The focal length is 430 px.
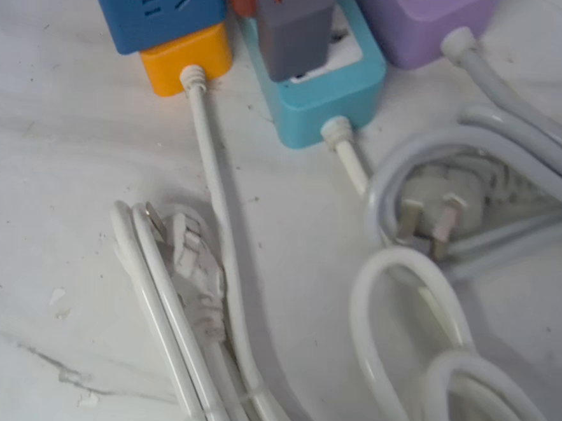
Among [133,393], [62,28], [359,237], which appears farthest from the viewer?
[62,28]

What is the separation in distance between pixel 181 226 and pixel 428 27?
0.478 ft

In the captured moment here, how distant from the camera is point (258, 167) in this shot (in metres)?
0.23

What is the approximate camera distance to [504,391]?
6.76 inches

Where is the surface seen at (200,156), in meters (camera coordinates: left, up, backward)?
(0.046, 0.027, -0.238)

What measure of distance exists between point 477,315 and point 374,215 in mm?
64

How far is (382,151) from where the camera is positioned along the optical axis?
0.781ft

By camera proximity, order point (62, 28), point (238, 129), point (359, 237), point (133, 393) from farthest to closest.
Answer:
point (62, 28), point (238, 129), point (359, 237), point (133, 393)

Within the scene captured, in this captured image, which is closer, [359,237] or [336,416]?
[336,416]

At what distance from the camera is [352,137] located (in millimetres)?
228

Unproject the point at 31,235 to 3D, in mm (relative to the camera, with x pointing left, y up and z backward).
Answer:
(141, -12, -218)

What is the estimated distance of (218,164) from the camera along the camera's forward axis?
0.772 feet

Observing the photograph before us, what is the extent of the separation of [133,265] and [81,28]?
0.611 ft

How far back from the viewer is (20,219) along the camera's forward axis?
22.2cm

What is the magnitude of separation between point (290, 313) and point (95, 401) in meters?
0.10

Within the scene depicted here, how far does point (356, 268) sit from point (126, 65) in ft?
0.58

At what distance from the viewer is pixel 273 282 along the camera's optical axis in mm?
210

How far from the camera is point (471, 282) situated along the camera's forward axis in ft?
0.69

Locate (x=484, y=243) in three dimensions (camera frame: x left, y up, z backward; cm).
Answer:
(-8.4, -1.5, -21.2)

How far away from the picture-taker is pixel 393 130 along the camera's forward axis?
0.796ft

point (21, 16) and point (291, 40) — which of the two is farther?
point (21, 16)

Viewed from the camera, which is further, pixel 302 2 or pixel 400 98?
pixel 400 98

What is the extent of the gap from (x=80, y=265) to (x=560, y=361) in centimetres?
21.9
